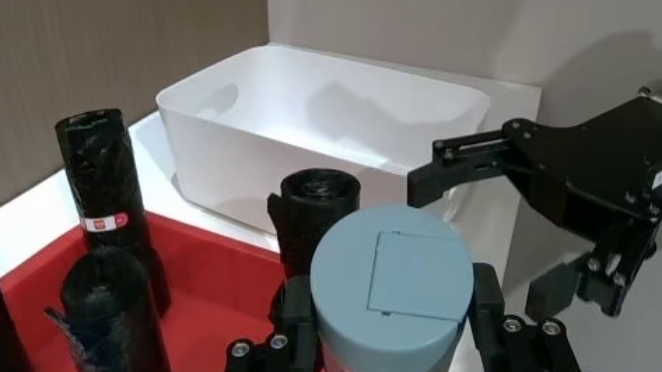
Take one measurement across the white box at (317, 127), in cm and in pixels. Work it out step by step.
Actual span ~ 32.5 cm
Edges: (175, 158), (479, 92)
Apparent span = sqrt((479 - 175)**2 + (158 - 92)**2) = 311 px
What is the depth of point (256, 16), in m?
0.964
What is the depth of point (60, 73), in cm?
60.2
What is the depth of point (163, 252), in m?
0.446
